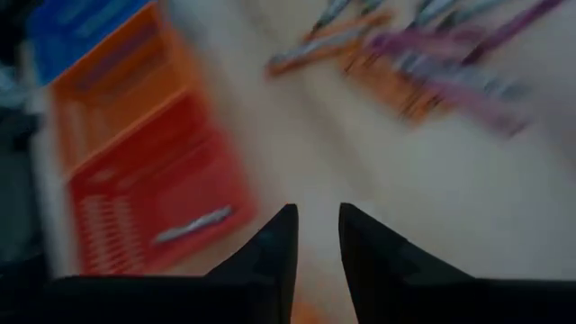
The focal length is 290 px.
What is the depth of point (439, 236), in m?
0.196
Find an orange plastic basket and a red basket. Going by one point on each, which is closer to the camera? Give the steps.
Orange plastic basket: pixel (135, 72), depth ≈ 32.2 cm
Red basket: pixel (165, 178), depth ≈ 29.0 cm
Depths: 29.0 < 32.2
Closer: red basket
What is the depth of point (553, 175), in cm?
18.2
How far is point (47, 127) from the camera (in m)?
0.380
